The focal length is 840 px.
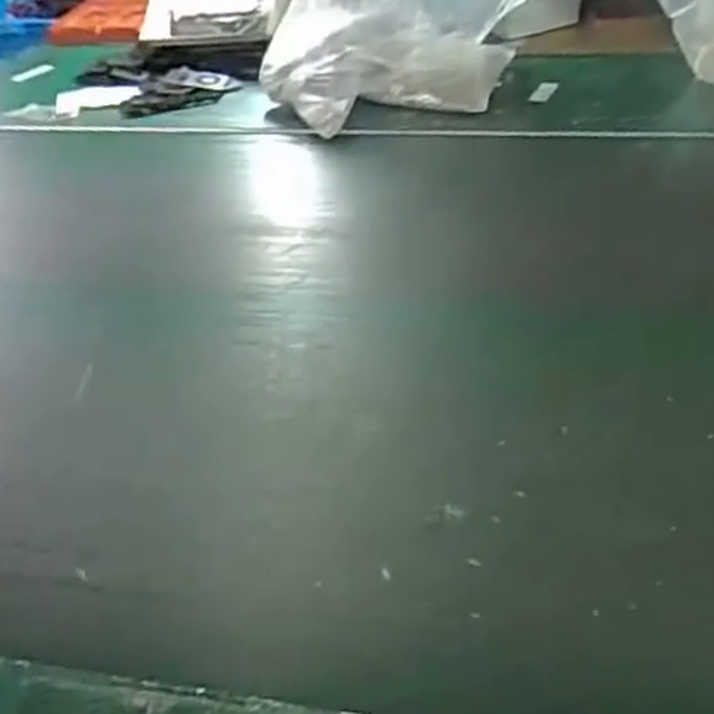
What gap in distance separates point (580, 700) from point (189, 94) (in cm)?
111.5

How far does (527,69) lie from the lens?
4.127 feet

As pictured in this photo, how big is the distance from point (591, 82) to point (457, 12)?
0.201 metres

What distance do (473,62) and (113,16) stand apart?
769 millimetres

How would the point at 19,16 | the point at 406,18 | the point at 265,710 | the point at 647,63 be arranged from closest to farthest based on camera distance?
the point at 265,710 → the point at 406,18 → the point at 647,63 → the point at 19,16

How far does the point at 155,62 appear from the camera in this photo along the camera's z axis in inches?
52.15

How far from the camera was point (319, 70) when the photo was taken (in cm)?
111.6

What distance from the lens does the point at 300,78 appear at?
44.12 inches

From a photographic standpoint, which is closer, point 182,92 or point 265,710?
point 265,710

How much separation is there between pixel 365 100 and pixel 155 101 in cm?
32.6

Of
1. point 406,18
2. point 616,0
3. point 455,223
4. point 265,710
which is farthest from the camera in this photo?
point 616,0

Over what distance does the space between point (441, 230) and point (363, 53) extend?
330mm

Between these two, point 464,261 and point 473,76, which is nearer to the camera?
point 473,76

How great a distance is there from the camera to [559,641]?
135.9cm

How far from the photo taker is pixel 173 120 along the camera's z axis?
122.1cm

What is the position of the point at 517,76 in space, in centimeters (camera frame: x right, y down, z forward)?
(23.5, -41.1, 123.4)

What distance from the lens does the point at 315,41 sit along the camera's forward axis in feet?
3.762

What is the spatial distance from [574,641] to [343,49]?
3.127ft

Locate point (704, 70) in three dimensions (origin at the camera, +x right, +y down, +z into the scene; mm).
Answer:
(441, -363, 1067)

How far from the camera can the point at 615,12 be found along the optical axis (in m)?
2.571

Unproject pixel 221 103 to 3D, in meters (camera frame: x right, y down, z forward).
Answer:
(-0.196, -0.368, 1.217)

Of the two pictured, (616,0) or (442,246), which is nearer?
(442,246)

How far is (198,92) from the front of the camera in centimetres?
122.9
